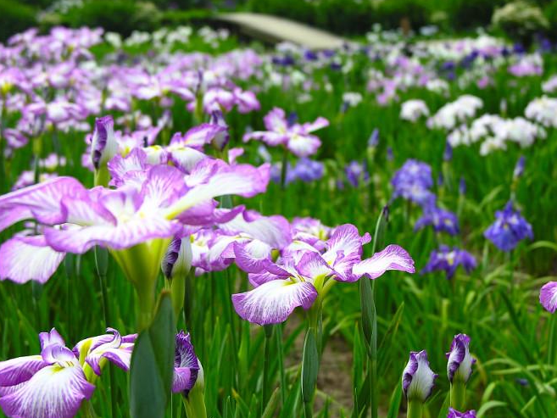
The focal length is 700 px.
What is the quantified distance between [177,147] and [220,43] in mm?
11342

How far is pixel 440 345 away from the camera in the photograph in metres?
2.30

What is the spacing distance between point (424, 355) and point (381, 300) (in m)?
1.59

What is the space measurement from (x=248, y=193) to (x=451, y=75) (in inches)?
255

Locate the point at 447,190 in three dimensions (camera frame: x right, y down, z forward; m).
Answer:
(0.91, -0.10, 3.76)

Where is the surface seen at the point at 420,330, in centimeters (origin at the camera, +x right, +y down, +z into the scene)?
(48, 41, 235)

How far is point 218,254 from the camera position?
46.1 inches

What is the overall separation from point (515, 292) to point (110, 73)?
4138mm

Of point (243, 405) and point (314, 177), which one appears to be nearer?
point (243, 405)

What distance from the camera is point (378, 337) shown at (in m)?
2.26

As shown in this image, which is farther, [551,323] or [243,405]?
[551,323]

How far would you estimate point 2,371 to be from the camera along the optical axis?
87 cm

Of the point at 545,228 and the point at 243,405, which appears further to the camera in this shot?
the point at 545,228

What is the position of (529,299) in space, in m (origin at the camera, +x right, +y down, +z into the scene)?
(1.04, 0.38, 2.90)

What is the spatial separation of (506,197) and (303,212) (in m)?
1.11

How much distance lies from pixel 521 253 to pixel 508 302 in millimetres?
1271

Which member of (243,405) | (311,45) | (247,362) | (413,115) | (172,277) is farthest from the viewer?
(311,45)

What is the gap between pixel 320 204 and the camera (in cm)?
342

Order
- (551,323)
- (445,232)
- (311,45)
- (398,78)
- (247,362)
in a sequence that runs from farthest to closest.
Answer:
1. (311,45)
2. (398,78)
3. (445,232)
4. (551,323)
5. (247,362)

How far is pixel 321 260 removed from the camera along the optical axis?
100 centimetres

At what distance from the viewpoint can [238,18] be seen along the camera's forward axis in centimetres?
1587

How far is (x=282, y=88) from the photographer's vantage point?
677 centimetres

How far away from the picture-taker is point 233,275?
209cm
